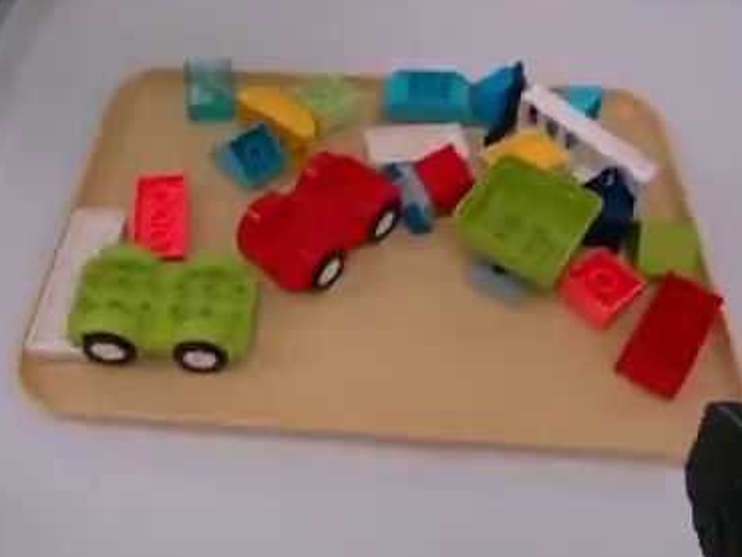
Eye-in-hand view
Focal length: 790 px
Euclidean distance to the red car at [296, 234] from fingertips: 13.9 in
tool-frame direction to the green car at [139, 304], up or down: Down
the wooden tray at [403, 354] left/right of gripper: Right
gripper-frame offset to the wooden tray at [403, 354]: 1.8 in right; 8.1 in down; 10.5 in forward
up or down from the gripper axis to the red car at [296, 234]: Down
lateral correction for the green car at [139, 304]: 3.7 in left
